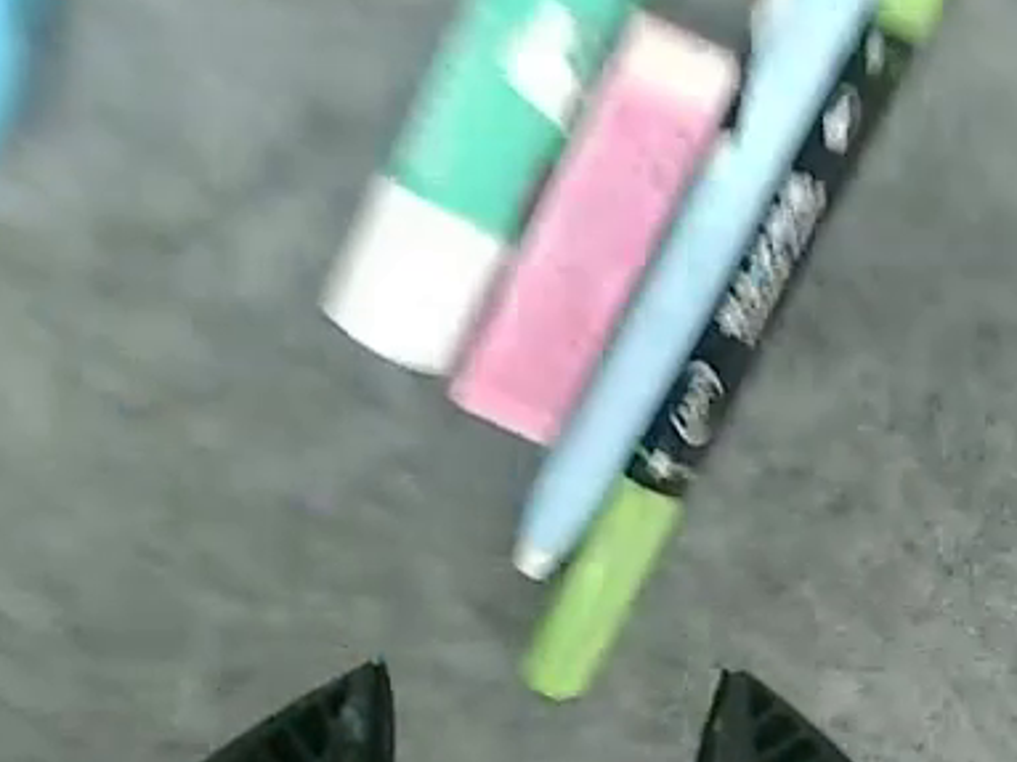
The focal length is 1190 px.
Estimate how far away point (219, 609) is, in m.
0.203
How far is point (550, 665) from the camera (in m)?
0.206
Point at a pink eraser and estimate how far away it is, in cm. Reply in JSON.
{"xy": [667, 88], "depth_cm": 16.4}
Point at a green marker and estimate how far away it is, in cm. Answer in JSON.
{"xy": [601, 585], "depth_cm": 19.7}
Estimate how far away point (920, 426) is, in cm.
19.9
